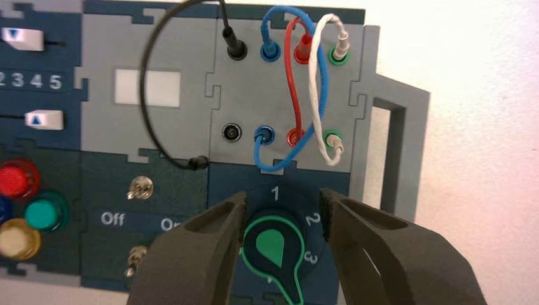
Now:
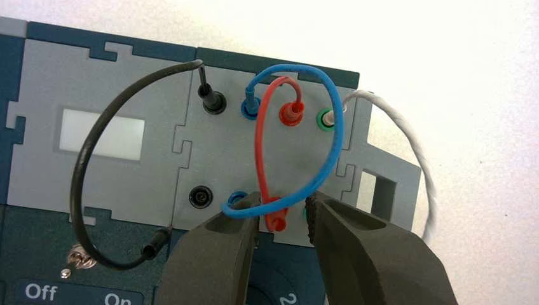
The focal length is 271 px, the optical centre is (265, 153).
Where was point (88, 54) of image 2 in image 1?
[130, 21]
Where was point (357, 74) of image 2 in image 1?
[363, 11]
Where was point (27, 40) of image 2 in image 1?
[84, 15]
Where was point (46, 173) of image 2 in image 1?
[108, 123]
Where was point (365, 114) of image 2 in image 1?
[372, 46]
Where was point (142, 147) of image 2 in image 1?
[180, 95]
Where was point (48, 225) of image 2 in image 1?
[113, 165]
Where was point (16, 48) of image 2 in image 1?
[76, 23]
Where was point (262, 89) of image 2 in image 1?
[279, 34]
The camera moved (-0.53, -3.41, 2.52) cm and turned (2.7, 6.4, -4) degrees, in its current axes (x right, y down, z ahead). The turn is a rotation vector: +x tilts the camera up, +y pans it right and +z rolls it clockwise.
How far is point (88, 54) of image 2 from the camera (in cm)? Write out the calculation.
Match in image 1: (130, 21)
Lens distortion: small
Without the rotation = (130, 21) rotated by (-2.7, -6.4, 4) degrees = (103, 18)
Disparity in y = 18 − 54 = -36 px
Pixels from centre = 18 − 153 = -135 px
Depth = (focal length × move down − pixels from centre × move ahead) / disparity = (271 × (-3.41) − (-135) × 2.52) / (-36) = (-924.11 − (-340.2)) / (-36) = -583.91 / (-36) = 16.2 cm
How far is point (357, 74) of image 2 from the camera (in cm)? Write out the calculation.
Match in image 1: (363, 11)
Lens distortion: small
Without the rotation = (363, 11) rotated by (-2.7, -6.4, 4) degrees = (337, 37)
Disparity in y = 37 − 74 = -37 px
Pixels from centre = 37 − 153 = -116 px
Depth = (focal length × move down − pixels from centre × move ahead) / disparity = (271 × (-3.41) − (-116) × 2.52) / (-37) = (-924.11 − (-292.32)) / (-37) = -631.79 / (-37) = 17.1 cm
